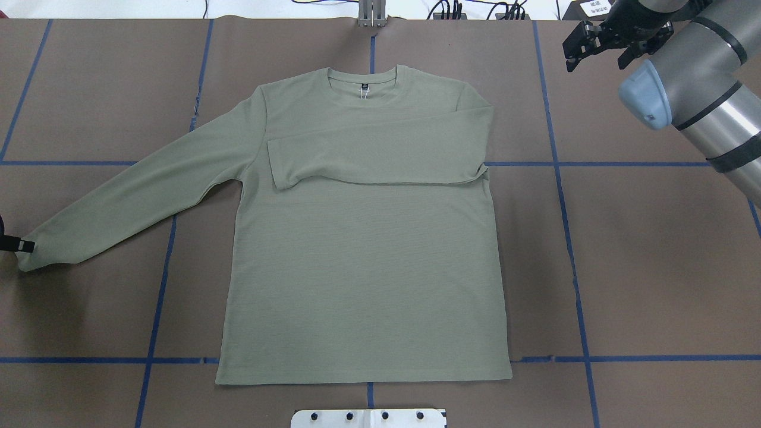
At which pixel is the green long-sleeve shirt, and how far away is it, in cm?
(361, 238), 83.4 cm
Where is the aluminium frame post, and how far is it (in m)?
(371, 13), 0.997 m
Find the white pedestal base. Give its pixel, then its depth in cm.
(301, 418), 70.9 cm
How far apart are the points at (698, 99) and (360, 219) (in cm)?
57.1
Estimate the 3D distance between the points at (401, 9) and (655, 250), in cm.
89.7
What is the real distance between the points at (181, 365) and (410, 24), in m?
0.909
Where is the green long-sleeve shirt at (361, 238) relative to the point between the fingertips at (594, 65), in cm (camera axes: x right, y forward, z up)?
-41.0, 11.2, -30.7
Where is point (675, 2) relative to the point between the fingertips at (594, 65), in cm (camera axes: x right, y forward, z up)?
0.8, -18.9, 1.4
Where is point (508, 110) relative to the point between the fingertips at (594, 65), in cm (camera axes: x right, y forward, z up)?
-8.2, 22.4, -2.3
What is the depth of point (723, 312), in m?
0.795
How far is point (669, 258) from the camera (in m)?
0.826
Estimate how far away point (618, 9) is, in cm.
58.8
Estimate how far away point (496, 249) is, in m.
0.826
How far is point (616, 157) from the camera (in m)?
0.907
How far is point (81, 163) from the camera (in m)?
0.889
